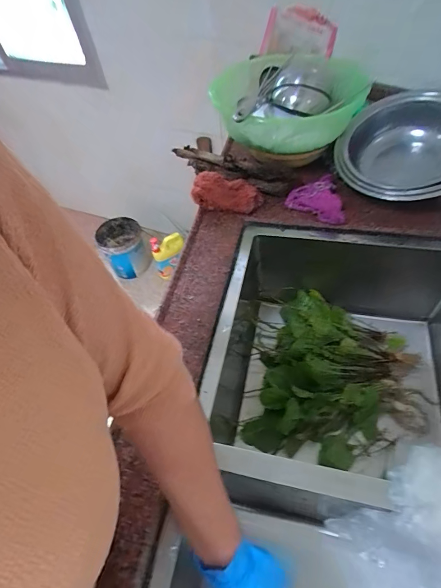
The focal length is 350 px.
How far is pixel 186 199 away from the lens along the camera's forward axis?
1.657 meters

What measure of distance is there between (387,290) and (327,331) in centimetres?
16.3

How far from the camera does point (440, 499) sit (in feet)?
1.158

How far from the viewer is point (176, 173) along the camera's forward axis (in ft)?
5.204

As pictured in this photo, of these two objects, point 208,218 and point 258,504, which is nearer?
point 258,504

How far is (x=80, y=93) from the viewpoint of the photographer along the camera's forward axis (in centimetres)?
144.6

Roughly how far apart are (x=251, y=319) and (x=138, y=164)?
47.26 inches

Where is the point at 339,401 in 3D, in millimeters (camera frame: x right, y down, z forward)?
(208, 188, 601)

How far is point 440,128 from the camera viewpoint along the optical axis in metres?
0.623

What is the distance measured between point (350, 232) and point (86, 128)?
4.664ft

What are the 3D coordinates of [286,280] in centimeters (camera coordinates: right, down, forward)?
(14.5, -3.0, 75.8)

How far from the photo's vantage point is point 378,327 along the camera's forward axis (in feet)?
2.358

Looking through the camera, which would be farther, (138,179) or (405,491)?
(138,179)

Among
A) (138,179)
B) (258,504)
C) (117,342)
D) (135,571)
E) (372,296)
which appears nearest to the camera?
(117,342)

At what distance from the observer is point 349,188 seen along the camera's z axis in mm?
645

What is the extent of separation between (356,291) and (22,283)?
683mm

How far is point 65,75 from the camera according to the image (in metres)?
1.429

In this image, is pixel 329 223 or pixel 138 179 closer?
pixel 329 223

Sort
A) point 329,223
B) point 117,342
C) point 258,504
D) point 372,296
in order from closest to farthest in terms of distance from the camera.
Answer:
point 117,342 < point 258,504 < point 329,223 < point 372,296

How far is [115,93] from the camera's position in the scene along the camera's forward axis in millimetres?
1394

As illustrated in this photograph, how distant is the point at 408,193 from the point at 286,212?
208mm

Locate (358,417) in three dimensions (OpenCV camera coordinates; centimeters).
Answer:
(24.1, 21.6, 60.5)

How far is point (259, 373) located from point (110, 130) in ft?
4.409
